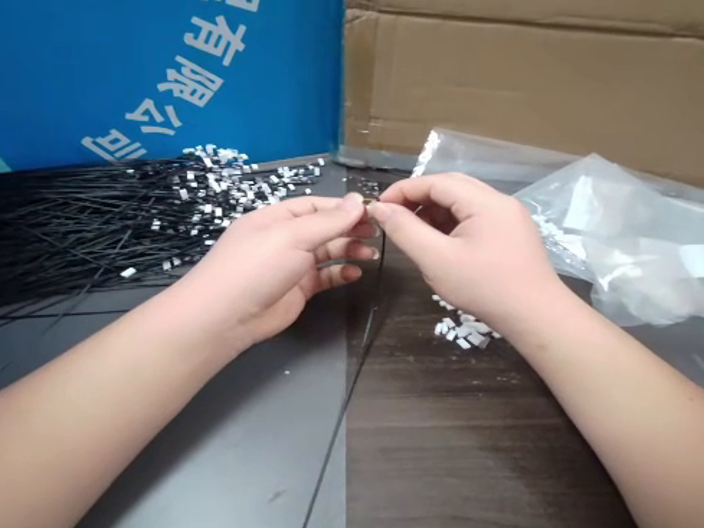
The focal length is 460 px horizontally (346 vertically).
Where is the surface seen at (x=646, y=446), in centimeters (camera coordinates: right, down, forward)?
(14.1, 11.5, 20.6)

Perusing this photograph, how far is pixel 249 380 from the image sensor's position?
0.295m

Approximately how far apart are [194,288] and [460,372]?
0.184 meters

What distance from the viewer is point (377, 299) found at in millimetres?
356

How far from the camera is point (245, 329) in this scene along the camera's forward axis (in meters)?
0.252

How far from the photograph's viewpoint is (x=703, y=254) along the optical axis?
14.01 inches

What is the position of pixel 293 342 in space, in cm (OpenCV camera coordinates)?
(-4.1, 7.3, 32.0)

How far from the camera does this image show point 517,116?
1.452ft

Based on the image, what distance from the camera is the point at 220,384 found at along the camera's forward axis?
29.7 cm

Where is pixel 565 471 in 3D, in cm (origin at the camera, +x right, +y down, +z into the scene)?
(12.2, 15.7, 24.7)

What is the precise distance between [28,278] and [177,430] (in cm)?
20.3

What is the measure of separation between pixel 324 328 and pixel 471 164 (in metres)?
0.252

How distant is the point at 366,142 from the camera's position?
1.574 ft

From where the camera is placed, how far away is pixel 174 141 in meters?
0.457

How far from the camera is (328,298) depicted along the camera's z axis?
35.6 centimetres
